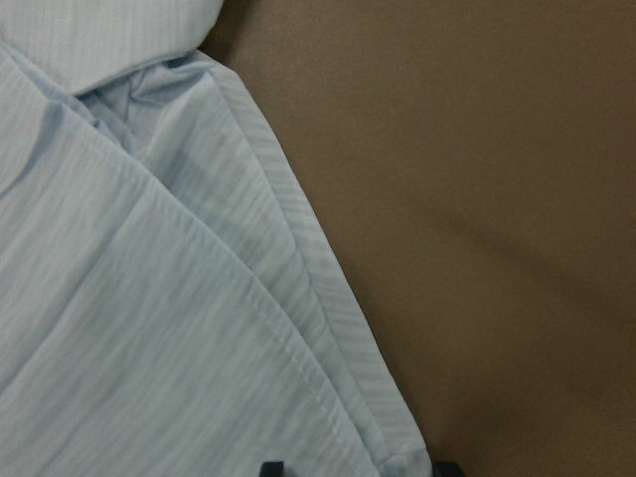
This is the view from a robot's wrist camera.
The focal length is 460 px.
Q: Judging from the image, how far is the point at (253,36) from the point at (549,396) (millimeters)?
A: roughly 159 mm
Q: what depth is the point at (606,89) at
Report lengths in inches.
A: roughly 5.8 in
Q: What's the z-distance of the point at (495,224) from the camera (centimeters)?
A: roughly 14.9 cm
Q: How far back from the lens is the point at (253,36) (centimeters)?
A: roughly 17.2 cm
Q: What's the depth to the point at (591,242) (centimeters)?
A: roughly 14.3 cm
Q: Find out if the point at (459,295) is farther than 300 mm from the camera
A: no
